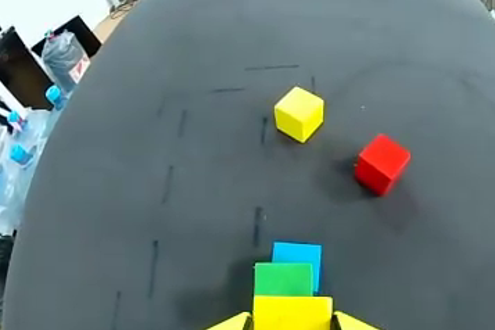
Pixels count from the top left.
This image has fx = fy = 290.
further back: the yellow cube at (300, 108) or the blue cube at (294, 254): the yellow cube
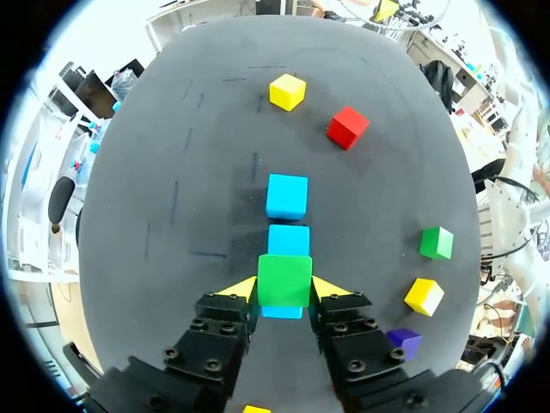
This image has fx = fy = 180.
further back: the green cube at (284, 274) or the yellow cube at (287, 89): the yellow cube
